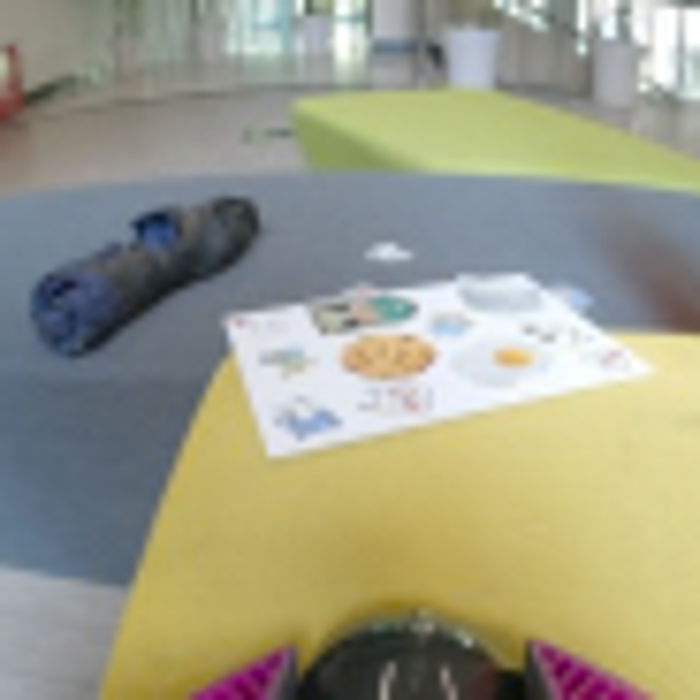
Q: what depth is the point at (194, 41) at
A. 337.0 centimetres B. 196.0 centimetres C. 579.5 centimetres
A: C.
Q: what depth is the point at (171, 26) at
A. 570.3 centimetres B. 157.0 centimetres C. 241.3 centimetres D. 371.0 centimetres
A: A.
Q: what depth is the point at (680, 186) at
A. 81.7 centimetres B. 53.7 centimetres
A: A.
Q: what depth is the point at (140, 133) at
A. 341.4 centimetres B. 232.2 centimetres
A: A.
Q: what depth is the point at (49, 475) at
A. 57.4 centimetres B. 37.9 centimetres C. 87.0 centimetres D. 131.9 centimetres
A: A.
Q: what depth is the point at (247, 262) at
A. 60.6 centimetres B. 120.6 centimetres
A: A.
